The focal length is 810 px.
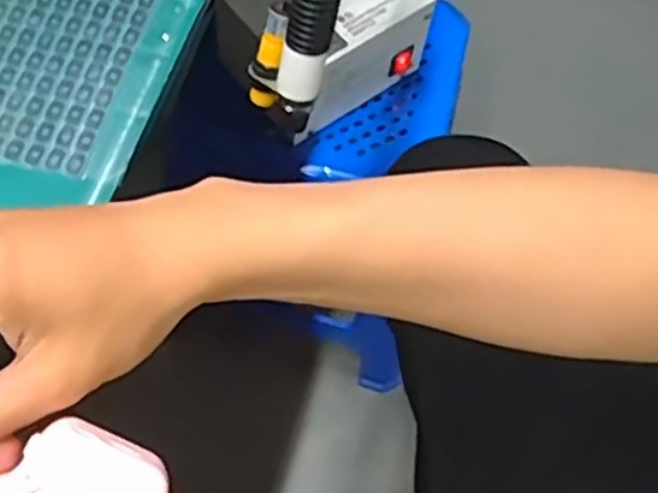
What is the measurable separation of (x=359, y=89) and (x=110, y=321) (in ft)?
1.845

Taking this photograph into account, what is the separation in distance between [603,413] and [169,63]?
363 millimetres

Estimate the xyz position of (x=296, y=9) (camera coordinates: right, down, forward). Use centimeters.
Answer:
(-2.0, -13.8, 47.1)

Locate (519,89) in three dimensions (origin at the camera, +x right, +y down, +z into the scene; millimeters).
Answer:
(371, -313, 1659)

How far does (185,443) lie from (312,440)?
6.73 inches

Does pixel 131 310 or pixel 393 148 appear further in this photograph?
pixel 393 148

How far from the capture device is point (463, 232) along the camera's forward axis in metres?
0.341

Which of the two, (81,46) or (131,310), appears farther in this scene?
(81,46)

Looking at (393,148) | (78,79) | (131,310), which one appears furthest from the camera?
(393,148)

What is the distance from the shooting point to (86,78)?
0.405m

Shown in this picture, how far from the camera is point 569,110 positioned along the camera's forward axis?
1.664 metres

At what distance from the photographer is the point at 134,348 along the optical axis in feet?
0.972

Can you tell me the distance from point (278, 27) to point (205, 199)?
20.8 centimetres

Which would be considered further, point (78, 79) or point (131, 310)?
point (78, 79)

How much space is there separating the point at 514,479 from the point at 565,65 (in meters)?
1.204

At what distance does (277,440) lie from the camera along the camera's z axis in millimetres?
1098

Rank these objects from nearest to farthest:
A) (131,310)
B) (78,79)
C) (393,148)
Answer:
(131,310), (78,79), (393,148)

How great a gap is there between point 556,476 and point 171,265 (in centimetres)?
36.7

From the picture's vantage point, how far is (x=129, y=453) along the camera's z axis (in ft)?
0.925

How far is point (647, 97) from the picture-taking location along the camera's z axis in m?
1.603

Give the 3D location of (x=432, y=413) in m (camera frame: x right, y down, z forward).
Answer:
(0.071, 0.118, 0.586)

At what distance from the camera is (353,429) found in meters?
1.112

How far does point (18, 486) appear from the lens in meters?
0.269
